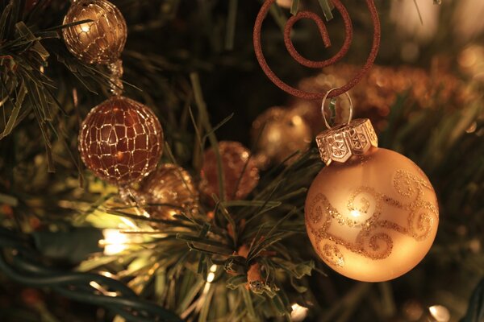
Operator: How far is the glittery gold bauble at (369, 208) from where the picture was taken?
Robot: Approximately 25.1 centimetres
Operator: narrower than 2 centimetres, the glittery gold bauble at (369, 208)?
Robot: No
